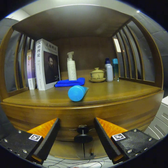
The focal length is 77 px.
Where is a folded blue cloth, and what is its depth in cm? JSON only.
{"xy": [70, 82], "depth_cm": 34.3}
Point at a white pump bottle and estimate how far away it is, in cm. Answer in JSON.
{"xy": [71, 67], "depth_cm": 37.4}
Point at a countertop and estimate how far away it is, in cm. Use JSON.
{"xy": [111, 92], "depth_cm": 19.1}
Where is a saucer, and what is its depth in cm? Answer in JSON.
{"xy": [97, 80], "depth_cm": 36.6}
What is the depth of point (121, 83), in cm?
29.6
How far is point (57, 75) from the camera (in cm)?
40.7
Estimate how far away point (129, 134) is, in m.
0.055
